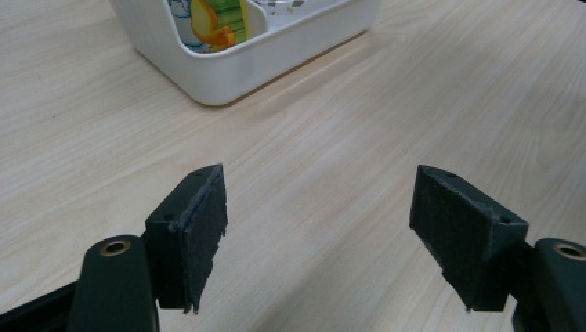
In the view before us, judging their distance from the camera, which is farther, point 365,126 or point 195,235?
point 365,126

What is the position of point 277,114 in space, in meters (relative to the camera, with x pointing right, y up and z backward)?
(-0.012, 0.040, -0.231)

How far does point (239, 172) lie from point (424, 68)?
0.204m

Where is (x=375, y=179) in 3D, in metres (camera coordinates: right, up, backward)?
(0.055, -0.009, -0.201)

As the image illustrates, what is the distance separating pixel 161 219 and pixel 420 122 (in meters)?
0.219

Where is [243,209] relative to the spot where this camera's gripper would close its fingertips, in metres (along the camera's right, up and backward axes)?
(-0.039, -0.019, -0.067)

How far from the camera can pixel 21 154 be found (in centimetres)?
19.3

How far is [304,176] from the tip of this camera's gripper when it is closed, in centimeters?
8.5

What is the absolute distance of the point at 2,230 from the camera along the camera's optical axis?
16.2 centimetres

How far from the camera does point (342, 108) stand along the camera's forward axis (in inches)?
9.44

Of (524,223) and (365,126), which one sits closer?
(524,223)

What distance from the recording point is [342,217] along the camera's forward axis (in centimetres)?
18.2

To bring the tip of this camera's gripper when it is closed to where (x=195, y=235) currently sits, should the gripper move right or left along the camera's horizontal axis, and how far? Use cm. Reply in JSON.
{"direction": "left", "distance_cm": 3.3}

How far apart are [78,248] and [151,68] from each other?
15.8 cm

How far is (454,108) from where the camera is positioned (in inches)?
9.84

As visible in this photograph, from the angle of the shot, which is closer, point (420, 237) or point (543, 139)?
point (420, 237)

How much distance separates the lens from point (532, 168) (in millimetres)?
216

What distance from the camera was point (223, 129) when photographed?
218 mm

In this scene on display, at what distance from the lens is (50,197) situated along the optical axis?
17.6 centimetres

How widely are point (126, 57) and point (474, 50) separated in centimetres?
33.6

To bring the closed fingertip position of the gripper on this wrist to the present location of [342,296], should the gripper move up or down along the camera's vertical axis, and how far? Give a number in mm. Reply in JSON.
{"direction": "down", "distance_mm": 60}

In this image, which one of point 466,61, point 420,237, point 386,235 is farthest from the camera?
point 466,61

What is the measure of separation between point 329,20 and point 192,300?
236 mm

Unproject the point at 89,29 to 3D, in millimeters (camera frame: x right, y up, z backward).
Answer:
(-193, 129, -281)

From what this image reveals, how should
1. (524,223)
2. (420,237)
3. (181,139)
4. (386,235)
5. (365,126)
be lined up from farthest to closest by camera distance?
(365,126), (181,139), (386,235), (420,237), (524,223)

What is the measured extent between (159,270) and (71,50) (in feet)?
0.931

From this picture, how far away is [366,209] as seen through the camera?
0.612 ft
